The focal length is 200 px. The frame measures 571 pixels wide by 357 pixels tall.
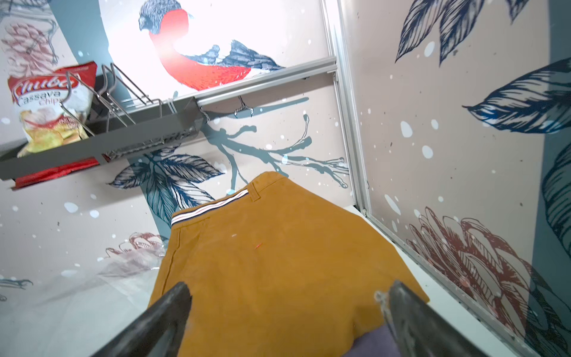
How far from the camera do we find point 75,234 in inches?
24.02

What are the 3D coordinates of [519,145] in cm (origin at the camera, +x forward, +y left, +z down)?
(23.1, -26.9, -3.3)

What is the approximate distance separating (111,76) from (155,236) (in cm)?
44.8

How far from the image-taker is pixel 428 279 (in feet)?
1.165

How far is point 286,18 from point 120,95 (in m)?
0.499

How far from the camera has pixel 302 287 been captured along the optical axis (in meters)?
0.173

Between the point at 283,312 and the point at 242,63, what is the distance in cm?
58.6

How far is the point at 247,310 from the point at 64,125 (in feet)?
1.807

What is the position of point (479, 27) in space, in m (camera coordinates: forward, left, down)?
(0.236, -0.228, -0.165)

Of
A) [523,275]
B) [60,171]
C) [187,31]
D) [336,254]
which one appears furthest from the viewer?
[187,31]

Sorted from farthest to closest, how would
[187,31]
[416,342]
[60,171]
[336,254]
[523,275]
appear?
[187,31]
[60,171]
[523,275]
[336,254]
[416,342]

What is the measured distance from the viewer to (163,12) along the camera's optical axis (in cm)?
51.7

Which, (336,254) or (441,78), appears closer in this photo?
(336,254)

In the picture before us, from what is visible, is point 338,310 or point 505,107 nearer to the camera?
point 338,310

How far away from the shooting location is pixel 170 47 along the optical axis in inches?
21.20

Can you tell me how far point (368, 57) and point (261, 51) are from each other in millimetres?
292

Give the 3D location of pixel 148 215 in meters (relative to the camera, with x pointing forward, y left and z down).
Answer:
(0.632, 0.435, 0.115)

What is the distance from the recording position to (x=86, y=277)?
63.3 centimetres

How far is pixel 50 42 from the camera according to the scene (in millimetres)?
500

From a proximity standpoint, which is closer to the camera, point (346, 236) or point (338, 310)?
point (338, 310)

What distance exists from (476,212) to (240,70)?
0.602 m

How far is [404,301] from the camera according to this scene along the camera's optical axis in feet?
0.251

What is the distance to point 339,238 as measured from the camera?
212 millimetres
